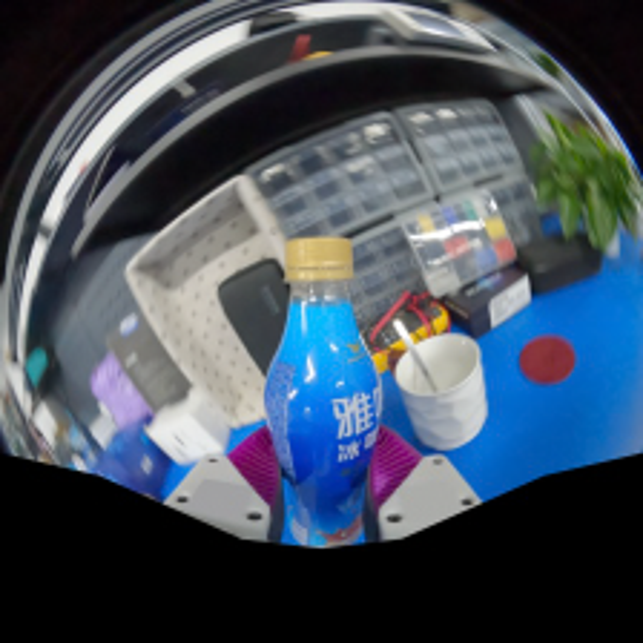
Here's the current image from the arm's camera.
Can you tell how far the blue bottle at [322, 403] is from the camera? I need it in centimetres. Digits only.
8.4
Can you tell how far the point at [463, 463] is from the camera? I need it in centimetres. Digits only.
18.3
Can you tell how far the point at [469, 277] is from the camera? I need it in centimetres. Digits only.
35.2
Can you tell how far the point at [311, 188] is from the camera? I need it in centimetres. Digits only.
36.2
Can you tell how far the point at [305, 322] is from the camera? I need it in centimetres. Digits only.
9.1
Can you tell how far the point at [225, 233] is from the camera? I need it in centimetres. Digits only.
36.7
